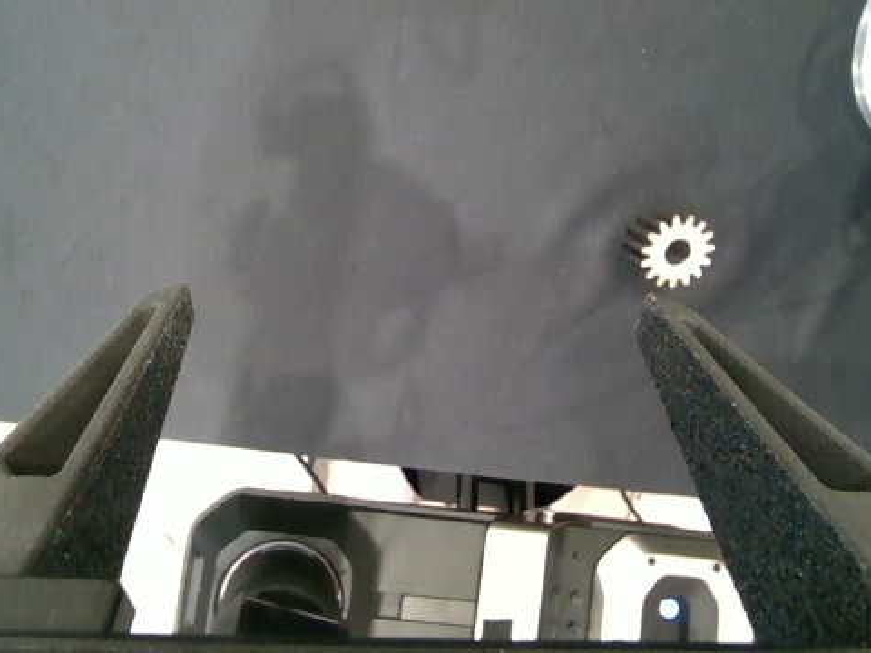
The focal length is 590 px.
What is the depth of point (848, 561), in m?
0.07
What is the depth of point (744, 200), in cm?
34.7
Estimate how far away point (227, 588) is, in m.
0.42
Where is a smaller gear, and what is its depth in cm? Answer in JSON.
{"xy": [666, 242], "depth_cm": 32.9}
